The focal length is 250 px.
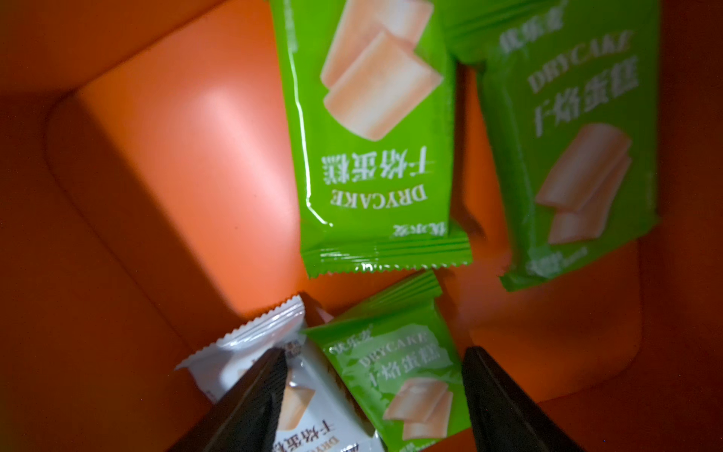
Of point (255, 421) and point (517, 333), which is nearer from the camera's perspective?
point (255, 421)

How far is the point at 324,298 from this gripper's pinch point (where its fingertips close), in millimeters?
29

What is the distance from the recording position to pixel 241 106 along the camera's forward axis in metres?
0.083

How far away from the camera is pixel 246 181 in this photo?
0.091 m

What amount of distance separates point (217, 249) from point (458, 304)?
0.330 ft

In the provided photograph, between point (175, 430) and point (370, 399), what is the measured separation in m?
0.073

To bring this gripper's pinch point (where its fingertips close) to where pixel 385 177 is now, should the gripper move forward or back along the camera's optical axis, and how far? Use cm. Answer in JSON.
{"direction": "back", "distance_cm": 2.2}

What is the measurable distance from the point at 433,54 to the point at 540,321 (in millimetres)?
110

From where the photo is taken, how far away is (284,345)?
0.097 meters

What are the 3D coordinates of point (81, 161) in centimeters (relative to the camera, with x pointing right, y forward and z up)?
(-9.8, 8.8, 2.0)

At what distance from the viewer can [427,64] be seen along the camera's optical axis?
64 mm

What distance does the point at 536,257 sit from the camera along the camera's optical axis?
7.6 cm

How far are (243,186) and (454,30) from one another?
7.9 centimetres

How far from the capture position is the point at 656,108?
67mm

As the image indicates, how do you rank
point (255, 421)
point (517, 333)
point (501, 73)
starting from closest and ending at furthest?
point (501, 73), point (255, 421), point (517, 333)

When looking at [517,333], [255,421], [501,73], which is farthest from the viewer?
[517,333]

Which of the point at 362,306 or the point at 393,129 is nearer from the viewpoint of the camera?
the point at 393,129

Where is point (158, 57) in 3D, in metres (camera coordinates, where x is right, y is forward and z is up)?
(-0.064, 0.079, 0.048)

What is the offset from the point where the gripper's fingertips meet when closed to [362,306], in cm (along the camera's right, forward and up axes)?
(-0.1, 0.5, 2.0)

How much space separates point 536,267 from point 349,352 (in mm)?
68

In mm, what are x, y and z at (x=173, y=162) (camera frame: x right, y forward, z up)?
(-67, 89, 20)

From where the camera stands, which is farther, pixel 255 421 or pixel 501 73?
pixel 255 421

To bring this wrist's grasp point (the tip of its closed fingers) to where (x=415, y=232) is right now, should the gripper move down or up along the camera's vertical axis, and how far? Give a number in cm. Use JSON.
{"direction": "up", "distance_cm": 4.8}

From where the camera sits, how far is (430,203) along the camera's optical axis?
0.075 meters

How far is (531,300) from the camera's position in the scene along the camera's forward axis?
0.107 metres

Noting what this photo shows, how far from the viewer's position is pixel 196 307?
0.107 m

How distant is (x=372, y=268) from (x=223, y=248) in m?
0.061
